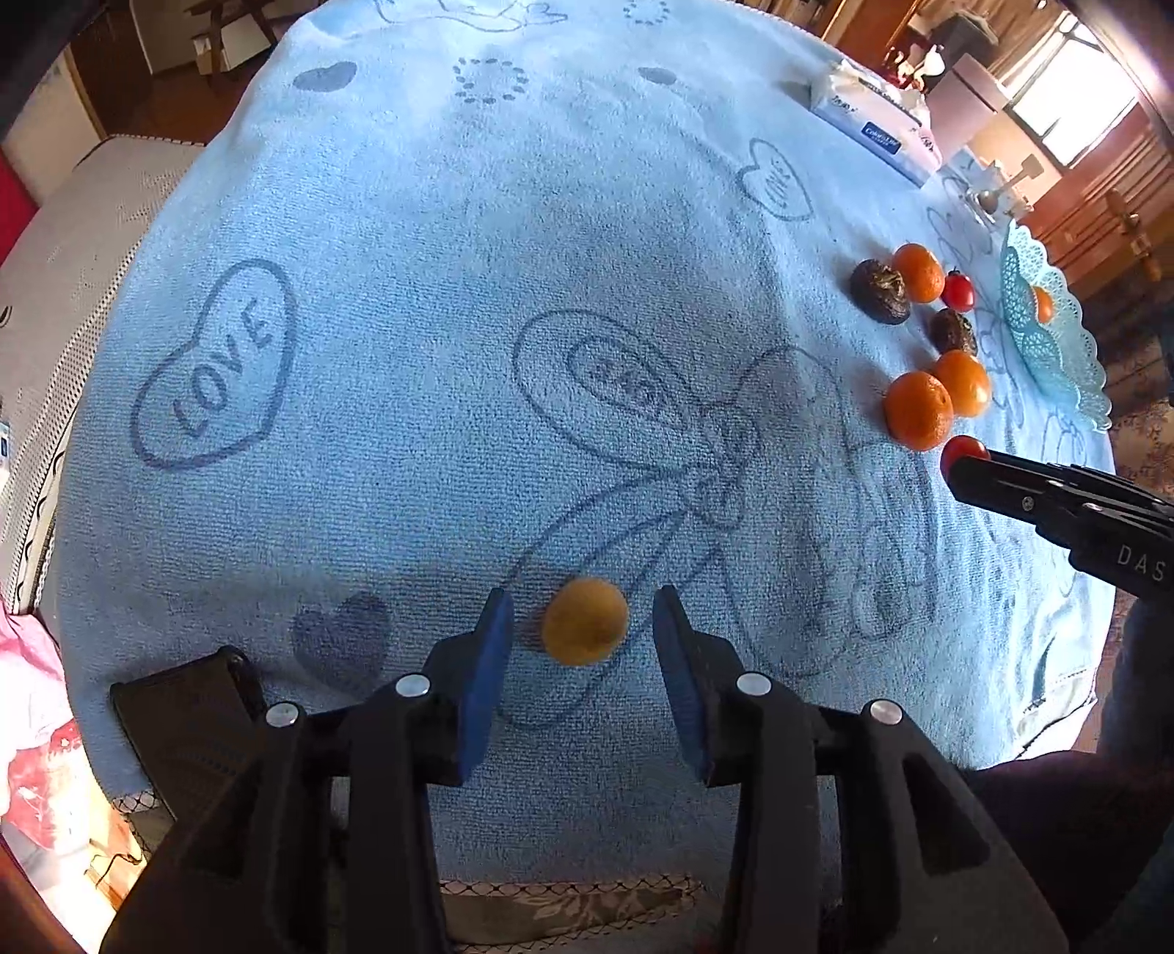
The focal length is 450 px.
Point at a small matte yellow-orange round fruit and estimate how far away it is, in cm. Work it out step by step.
Pixel: (585, 620)
Opposite edges: (553, 659), (616, 586)
Size in pixels = sqrt((616 - 553)**2 + (659 - 586)**2) = 96 px
Actual size ~ 2.9 cm
Distance from the camera = focal length * actual size / size in pixels = 450 * 2.9 / 96 = 13.6 cm
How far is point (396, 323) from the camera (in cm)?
14.7
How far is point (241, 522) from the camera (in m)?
0.113
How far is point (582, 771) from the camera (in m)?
0.133
